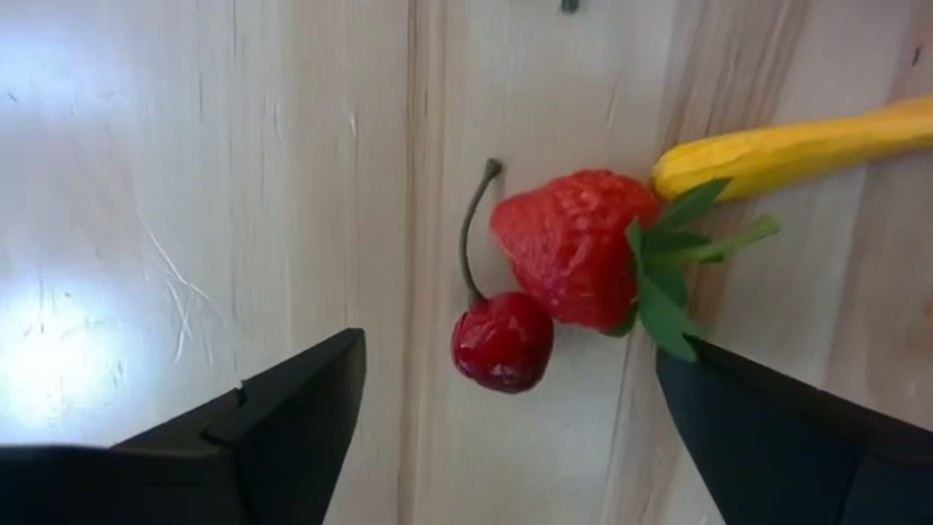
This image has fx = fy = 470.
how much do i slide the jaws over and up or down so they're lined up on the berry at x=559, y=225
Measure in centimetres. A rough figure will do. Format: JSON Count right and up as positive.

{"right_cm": 1, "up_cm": 3}

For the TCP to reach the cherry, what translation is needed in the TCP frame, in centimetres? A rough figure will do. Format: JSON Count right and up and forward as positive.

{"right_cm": 0, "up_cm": 1, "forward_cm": -1}

